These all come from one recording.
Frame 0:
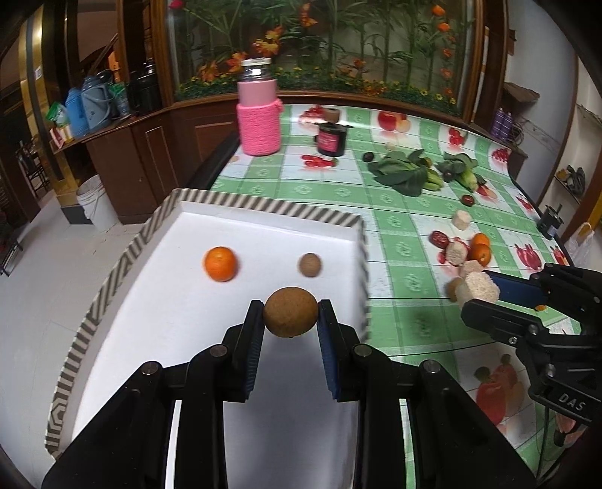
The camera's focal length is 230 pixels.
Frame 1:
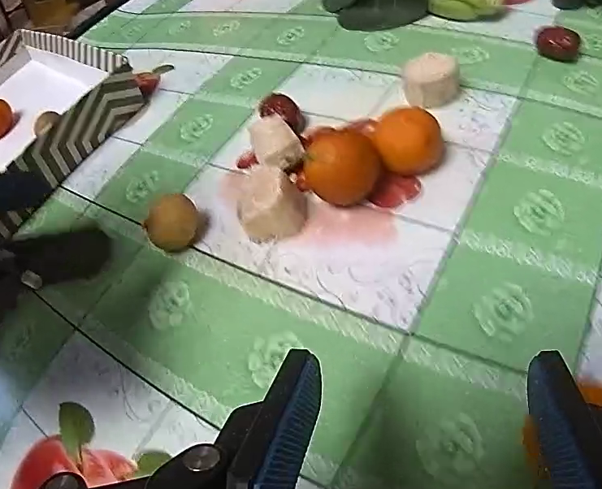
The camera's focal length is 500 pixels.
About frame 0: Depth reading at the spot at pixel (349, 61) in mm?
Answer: The spot at pixel (349, 61) sits about 911 mm away.
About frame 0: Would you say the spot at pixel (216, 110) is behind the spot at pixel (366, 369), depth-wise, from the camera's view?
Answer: Yes
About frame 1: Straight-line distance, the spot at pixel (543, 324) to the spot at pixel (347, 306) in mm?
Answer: I'd say 70 mm.
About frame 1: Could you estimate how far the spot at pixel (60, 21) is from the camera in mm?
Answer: Close to 1918 mm.
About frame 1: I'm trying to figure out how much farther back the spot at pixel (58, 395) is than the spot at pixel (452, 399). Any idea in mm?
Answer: About 40 mm.
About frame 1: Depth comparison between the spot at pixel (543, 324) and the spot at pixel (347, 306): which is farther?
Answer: That's the spot at pixel (347, 306).
